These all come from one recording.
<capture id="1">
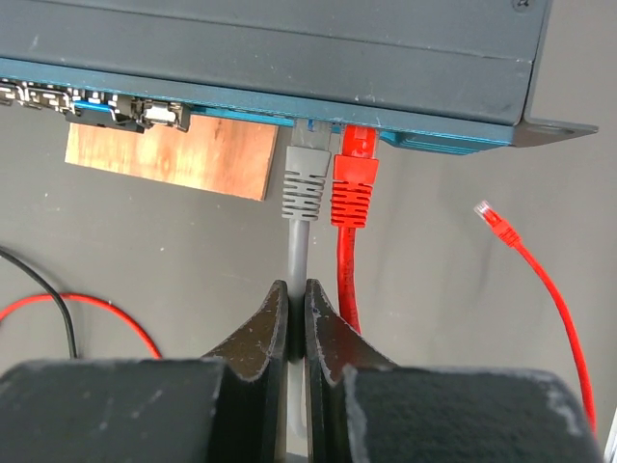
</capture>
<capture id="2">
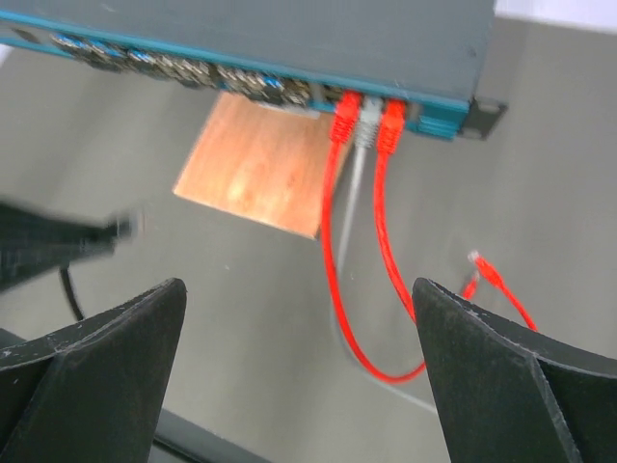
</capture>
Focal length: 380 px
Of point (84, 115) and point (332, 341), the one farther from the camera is point (84, 115).
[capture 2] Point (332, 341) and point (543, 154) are 375 millimetres apart.
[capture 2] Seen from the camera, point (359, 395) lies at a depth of 448 millimetres.
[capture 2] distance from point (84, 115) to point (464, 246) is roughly 640 millimetres
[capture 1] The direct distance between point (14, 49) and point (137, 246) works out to 336 millimetres.
